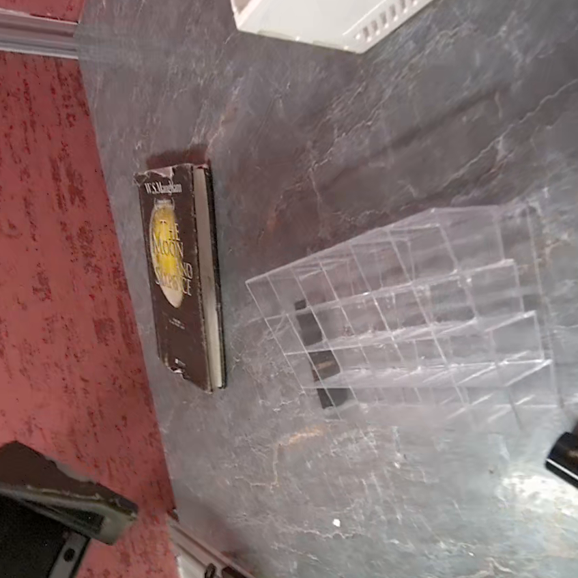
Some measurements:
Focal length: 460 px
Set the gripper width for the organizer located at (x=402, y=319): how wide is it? 4.7 inches
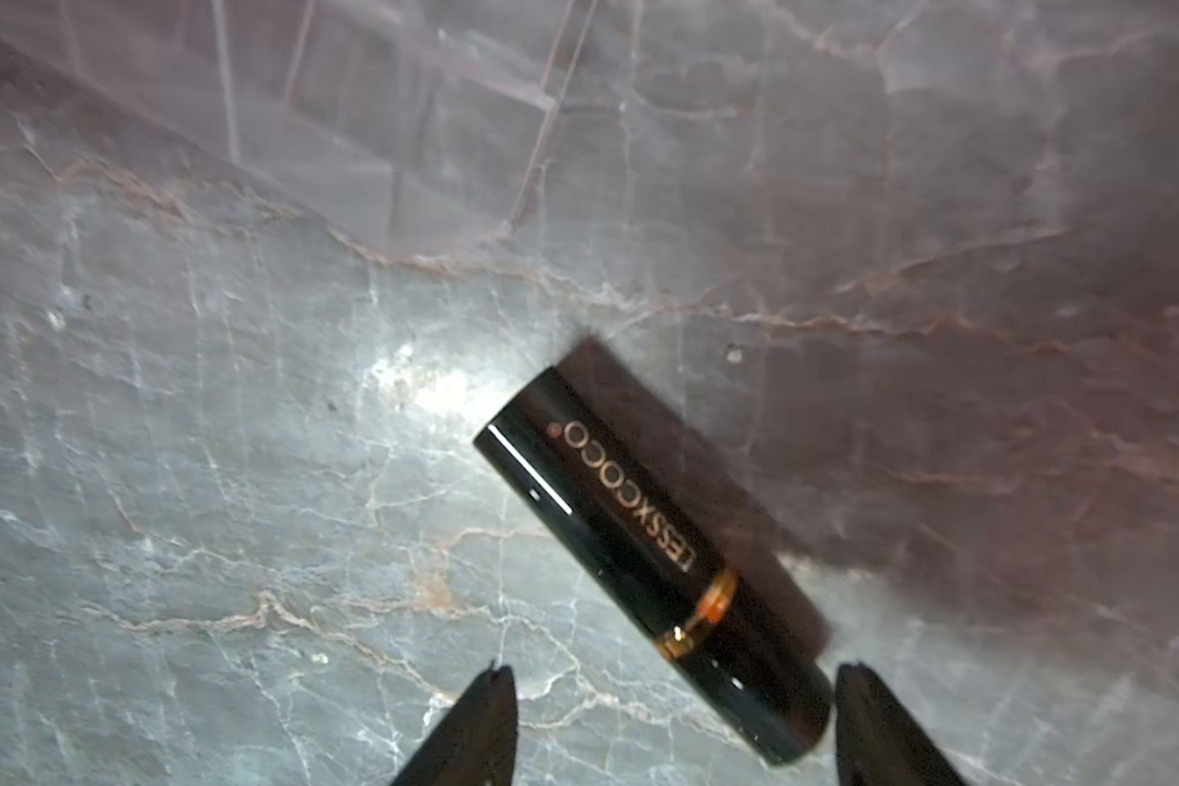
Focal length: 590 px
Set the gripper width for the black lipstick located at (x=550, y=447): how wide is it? 0.7 inches
